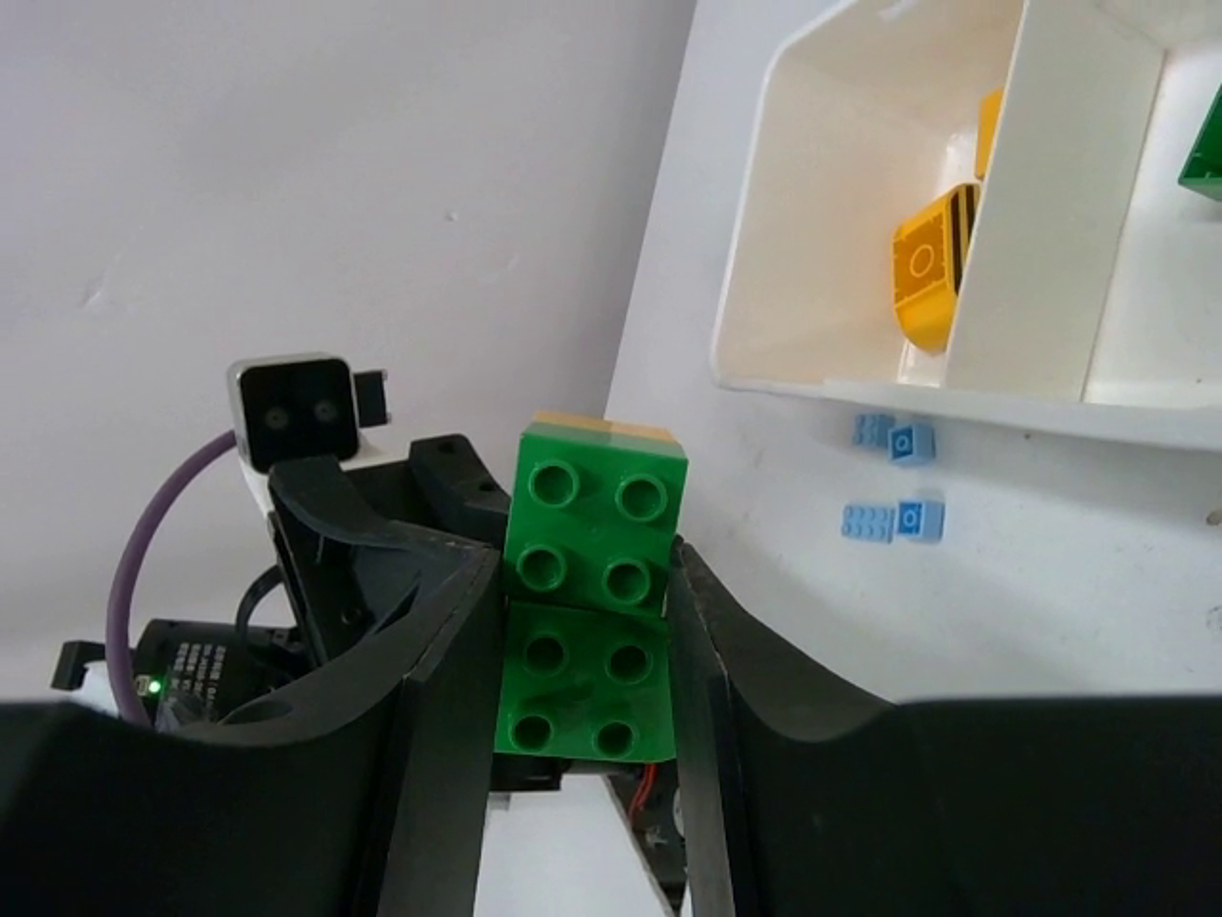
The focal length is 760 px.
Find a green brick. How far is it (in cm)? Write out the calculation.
Position in the image: (587, 677)
Opposite edges: (583, 759), (597, 611)
Size in pixels = sqrt((597 - 583)**2 + (759 - 611)**2) = 149 px
Real size ~ 2.9 cm
Depth = focal length * real size / size in pixels = 760 * 2.9 / 149 = 14.8 cm
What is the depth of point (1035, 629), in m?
0.261
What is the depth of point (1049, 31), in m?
0.221
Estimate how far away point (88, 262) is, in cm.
60.2
